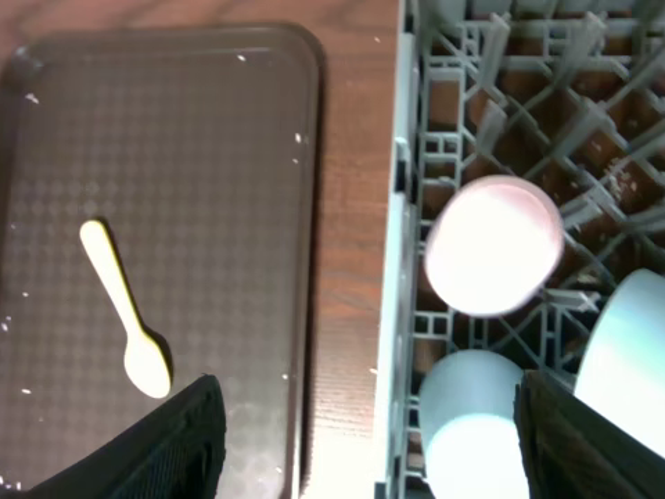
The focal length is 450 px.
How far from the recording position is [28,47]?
1.405 ft

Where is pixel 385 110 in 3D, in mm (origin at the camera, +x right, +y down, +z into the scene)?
(43, -111, 357)

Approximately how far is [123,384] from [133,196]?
0.159m

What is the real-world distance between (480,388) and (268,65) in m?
0.302

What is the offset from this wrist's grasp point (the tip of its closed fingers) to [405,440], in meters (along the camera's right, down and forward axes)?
(0.046, 0.100, 0.220)

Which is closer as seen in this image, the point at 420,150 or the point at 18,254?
the point at 420,150

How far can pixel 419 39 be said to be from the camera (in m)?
0.280

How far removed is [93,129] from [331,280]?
0.834 feet

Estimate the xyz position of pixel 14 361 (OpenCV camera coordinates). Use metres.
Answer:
(-0.277, 0.097, 0.409)

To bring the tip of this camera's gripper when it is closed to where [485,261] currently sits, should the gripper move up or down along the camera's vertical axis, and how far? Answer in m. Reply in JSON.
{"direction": "up", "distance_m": 0.029}

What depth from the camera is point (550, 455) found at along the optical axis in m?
0.069

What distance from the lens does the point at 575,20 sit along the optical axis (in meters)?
0.312

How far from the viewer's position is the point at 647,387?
0.196m

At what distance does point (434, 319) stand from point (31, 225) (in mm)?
361

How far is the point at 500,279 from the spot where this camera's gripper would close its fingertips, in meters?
0.134

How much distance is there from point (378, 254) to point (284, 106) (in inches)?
5.74

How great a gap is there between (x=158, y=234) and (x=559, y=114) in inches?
13.03

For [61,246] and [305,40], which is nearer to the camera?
[305,40]

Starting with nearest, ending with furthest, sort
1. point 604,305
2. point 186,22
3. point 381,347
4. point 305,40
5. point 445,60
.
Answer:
point 381,347
point 604,305
point 445,60
point 305,40
point 186,22

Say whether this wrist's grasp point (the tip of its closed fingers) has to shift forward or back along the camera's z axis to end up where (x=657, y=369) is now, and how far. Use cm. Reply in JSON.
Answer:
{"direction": "forward", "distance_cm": 10.1}

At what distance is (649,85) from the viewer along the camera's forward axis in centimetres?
30.6

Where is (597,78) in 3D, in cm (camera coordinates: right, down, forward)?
(19.4, -12.5, 31.4)

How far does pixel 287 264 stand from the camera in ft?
1.190

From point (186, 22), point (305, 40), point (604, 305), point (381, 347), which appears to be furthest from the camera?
point (186, 22)

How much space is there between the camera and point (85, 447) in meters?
0.389

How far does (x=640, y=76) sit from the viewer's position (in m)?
0.296

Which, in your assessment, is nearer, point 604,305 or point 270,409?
point 604,305
